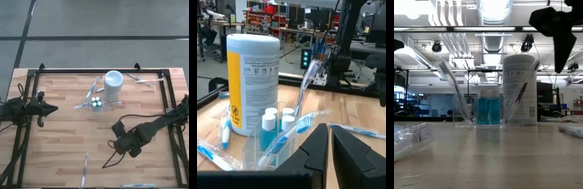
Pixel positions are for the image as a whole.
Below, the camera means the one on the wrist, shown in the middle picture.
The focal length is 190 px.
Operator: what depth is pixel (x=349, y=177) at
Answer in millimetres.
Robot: 70
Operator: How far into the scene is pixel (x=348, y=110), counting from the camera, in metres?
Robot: 0.474
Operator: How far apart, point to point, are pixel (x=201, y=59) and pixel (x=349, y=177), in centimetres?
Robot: 372.5
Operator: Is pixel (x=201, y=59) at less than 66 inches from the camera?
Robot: no
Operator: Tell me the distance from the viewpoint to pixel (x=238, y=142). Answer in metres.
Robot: 0.349
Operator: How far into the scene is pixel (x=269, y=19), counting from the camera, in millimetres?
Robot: 3731
